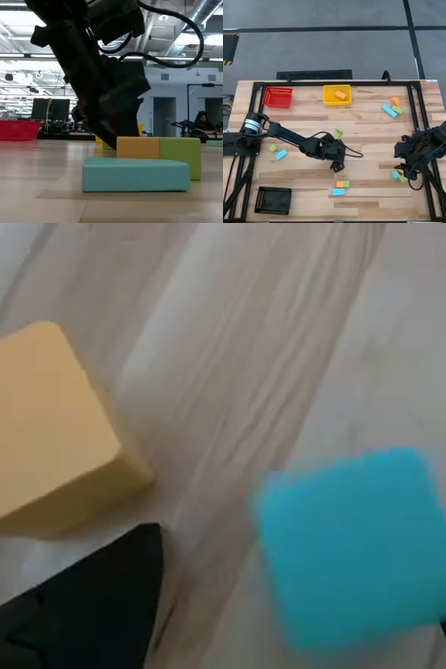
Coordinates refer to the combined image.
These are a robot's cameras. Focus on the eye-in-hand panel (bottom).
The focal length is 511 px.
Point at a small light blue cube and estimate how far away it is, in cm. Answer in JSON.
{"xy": [358, 547], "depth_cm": 7.8}
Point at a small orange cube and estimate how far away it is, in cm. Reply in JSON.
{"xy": [14, 426], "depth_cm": 8.2}
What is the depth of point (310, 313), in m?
0.119
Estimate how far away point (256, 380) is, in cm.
11.6
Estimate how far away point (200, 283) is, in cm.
12.1
